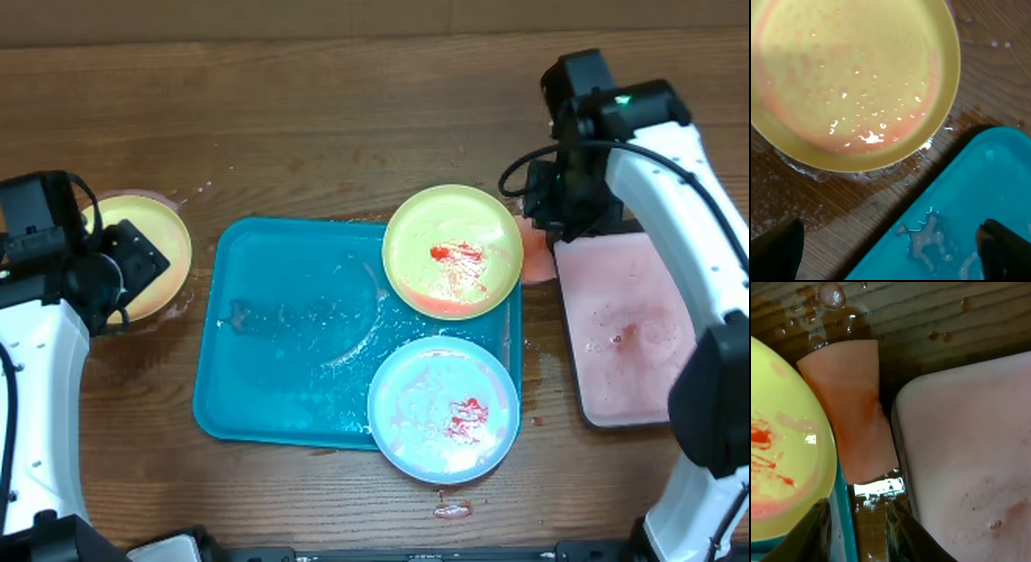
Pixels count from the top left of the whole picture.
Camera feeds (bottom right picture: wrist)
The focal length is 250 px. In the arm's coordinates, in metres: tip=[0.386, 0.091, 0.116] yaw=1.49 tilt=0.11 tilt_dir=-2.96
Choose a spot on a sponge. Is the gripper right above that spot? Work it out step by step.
Sponge: at (848, 406)
Where the gripper would land: (861, 434)
Gap right in the picture ≈ -0.009 m
Gap up in the picture ≈ 0.019 m
Picture right, in the arm's axes = (cos(yaw), sin(yaw)) = (cos(1.49), sin(1.49)) = (0.081, 0.997)
Picture up, in the arm's axes = (-sin(yaw), cos(yaw)) = (-0.997, 0.081)
Move = gap right × picture right + gap up × picture up = -0.009 × (0.081, 0.997) + 0.019 × (-0.997, 0.081) = (-0.020, -0.007) m
Goal = tip + move = (0.386, 0.091) + (-0.020, -0.007) = (0.366, 0.084) m
Length of the move = √((-0.020)² + (-0.007)²) = 0.021 m
Lined up (within 0.02 m)? 0.021 ≥ 0.02, so no
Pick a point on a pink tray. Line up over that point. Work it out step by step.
Pink tray: at (1000, 437)
Where the gripper would land: (861, 434)
Gap right in the picture ≈ 0.106 m
Gap up in the picture ≈ -0.009 m
Picture right, in the arm's axes = (cos(yaw), sin(yaw)) = (cos(1.49), sin(1.49)) = (0.081, 0.997)
Picture up, in the arm's axes = (-sin(yaw), cos(yaw)) = (-0.997, 0.081)
Move = gap right × picture right + gap up × picture up = 0.106 × (0.081, 0.997) + (-0.009) × (-0.997, 0.081) = (0.018, 0.105) m
Goal = tip + move = (0.386, 0.091) + (0.018, 0.105) = (0.404, 0.196) m
Length of the move = √(0.018² + 0.105²) = 0.107 m
Lined up before the move (within 0.02 m)? 0.107 ≥ 0.02, so no
